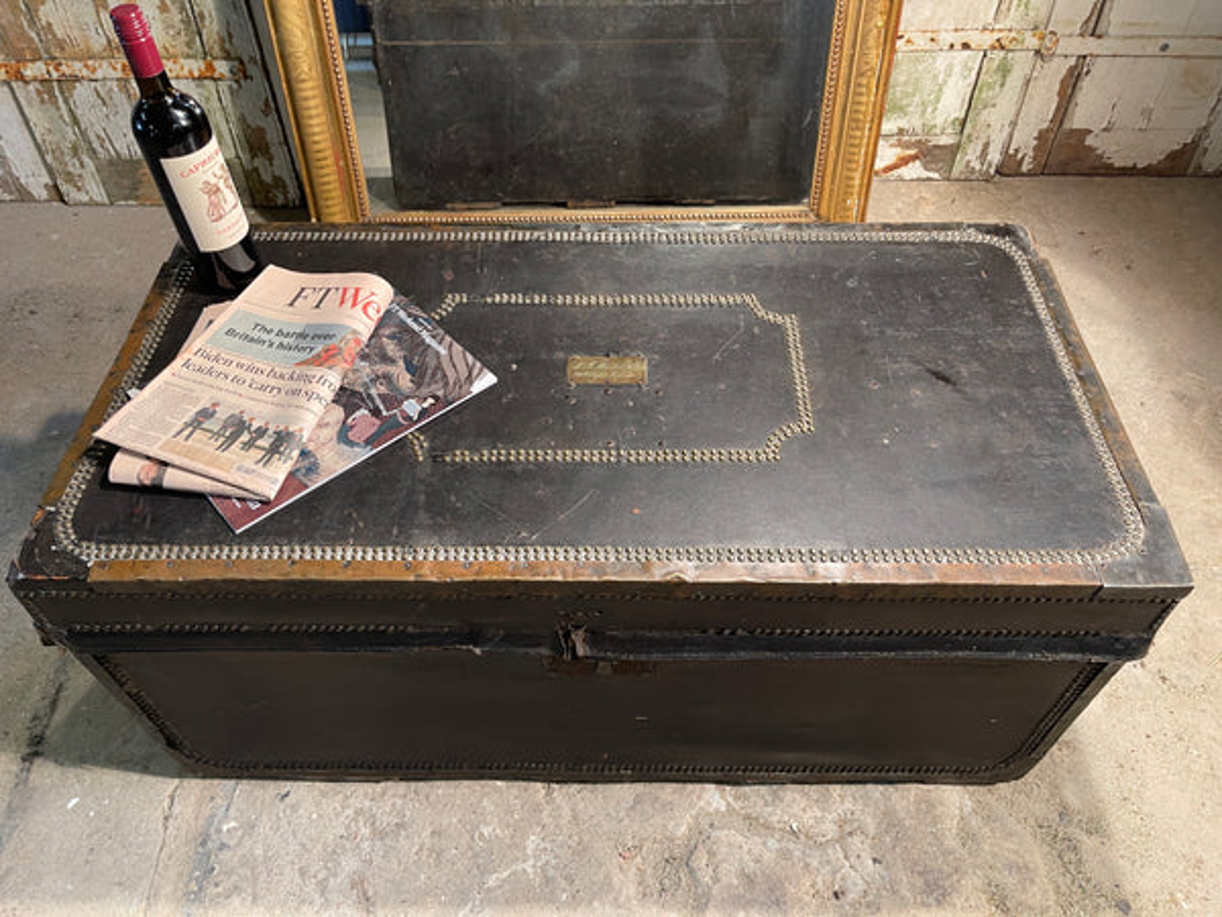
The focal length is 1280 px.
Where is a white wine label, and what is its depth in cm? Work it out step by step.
Location: (208, 196)
Edge pixels: (188, 153), (229, 245)
Span in pixels = sqrt((229 - 188)**2 + (245 - 153)**2) = 101 px
Physical span ~ 9.2 cm
Distance from the camera = focal length * physical span / span in pixels = 1280 * 9.2 / 101 = 116.6 cm
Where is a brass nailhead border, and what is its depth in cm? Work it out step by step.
Location: (648, 553)
Edge pixels: (78, 463), (1088, 414)
Span in pixels = sqrt((1088 - 78)**2 + (463 - 414)**2) = 1011 px
Physical span ~ 84.1 cm
Distance from the camera = focal length * physical span / span in pixels = 1280 * 84.1 / 1011 = 106.5 cm
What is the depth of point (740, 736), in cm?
123.9
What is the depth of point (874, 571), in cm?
105.4
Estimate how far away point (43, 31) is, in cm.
175.4
